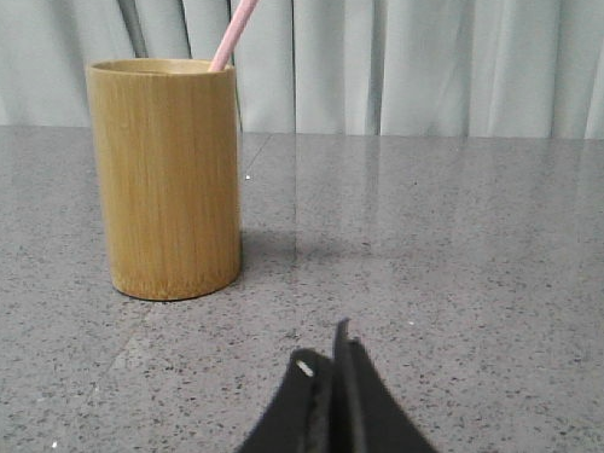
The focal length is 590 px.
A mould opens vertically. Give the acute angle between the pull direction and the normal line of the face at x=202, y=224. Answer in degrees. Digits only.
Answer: 89
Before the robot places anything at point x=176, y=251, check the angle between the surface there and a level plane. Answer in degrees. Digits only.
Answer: 89
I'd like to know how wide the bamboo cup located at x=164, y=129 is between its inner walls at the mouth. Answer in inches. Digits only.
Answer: 2.9
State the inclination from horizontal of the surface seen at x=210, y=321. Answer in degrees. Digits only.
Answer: 0
